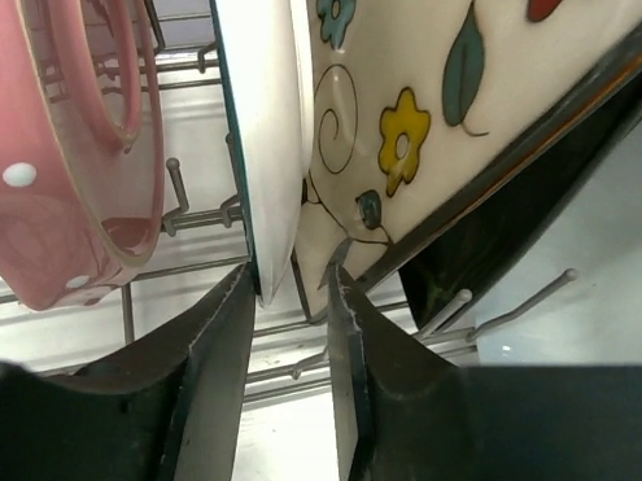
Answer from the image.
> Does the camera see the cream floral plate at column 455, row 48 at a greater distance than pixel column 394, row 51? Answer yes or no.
No.
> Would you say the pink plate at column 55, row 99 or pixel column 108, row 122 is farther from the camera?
Looks like pixel column 108, row 122.
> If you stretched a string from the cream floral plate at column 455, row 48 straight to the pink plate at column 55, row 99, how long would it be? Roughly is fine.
My estimate is 105mm.
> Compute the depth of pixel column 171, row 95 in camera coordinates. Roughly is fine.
Maybe 323mm.
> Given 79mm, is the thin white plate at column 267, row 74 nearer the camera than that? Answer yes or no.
No.
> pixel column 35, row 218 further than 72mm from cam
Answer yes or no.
Yes.
